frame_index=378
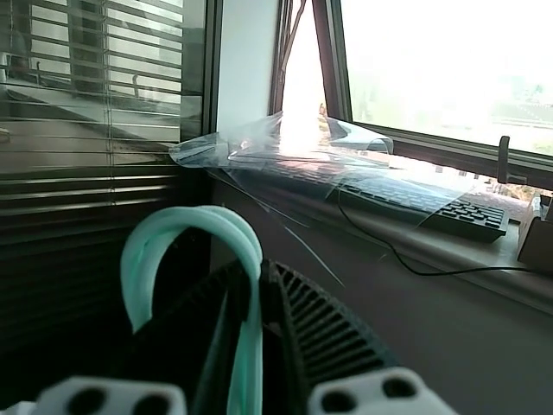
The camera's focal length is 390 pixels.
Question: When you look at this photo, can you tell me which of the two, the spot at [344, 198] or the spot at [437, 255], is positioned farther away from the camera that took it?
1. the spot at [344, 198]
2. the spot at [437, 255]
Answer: 1

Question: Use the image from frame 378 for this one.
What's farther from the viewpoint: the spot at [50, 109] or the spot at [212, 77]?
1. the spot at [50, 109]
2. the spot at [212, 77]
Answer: 2

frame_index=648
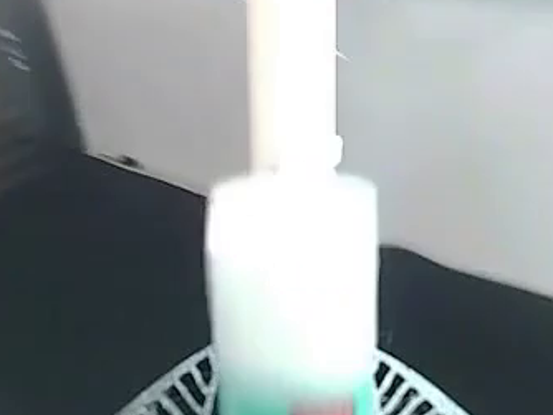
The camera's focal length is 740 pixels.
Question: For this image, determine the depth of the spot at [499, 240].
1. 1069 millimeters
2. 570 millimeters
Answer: 2

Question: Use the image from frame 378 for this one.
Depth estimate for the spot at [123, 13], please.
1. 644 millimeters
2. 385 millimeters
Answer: 1

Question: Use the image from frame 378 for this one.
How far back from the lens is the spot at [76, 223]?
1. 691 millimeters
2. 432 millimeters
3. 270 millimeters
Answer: 1

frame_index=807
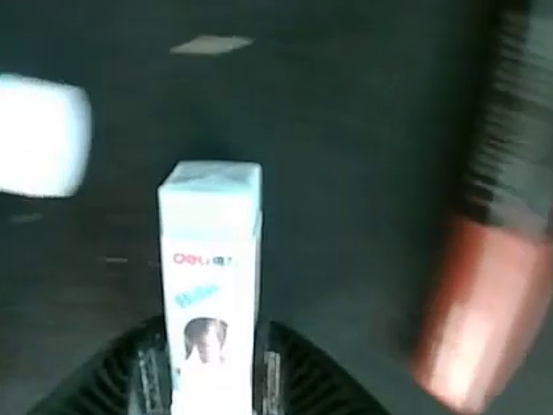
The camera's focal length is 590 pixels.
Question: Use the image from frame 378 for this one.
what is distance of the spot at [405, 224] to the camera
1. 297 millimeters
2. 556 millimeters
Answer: 2

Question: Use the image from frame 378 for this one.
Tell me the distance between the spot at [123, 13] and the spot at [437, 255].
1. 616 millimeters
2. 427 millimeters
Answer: 1

